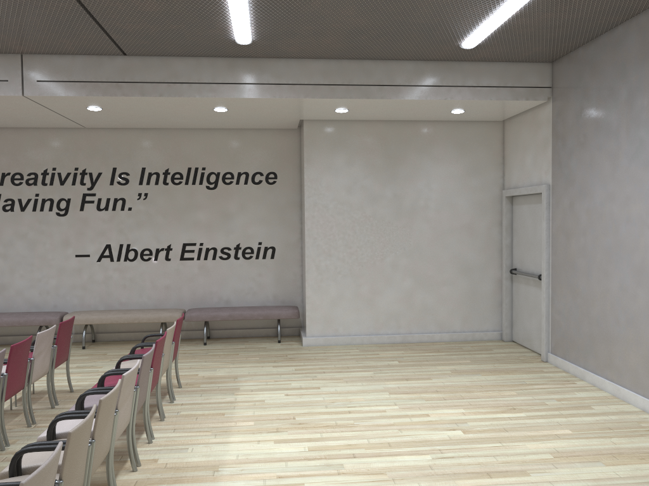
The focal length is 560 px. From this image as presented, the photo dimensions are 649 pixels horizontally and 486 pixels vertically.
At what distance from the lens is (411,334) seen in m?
8.93

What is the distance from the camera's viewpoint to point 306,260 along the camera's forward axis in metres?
8.74

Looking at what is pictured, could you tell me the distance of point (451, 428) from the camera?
524 cm

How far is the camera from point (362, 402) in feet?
19.7

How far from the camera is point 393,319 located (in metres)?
8.91

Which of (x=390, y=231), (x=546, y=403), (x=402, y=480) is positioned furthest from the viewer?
(x=390, y=231)

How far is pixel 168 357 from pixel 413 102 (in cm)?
442

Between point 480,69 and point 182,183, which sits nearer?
point 480,69

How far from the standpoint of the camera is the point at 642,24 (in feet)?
18.4

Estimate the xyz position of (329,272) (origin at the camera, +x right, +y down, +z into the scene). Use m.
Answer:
(0.08, 0.45, 8.78)

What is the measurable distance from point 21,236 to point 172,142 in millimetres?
2873

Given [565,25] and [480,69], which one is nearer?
[565,25]

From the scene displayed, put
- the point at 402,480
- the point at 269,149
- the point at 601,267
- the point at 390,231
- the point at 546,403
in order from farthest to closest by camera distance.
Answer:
the point at 269,149, the point at 390,231, the point at 601,267, the point at 546,403, the point at 402,480

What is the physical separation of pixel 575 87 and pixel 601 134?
86 cm

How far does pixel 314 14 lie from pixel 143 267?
5440 millimetres

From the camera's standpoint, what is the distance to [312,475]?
14.1ft

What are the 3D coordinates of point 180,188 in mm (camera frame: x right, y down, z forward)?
(-2397, -909, 9343)

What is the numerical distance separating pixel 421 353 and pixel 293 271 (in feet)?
8.67

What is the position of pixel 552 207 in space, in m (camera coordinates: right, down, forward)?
(3.03, -0.47, 7.45)

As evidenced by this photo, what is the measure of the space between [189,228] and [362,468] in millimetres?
5950

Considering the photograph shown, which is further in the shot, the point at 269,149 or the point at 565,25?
the point at 269,149

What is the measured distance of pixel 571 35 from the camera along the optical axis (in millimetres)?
6320

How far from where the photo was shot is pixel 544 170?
25.2 feet
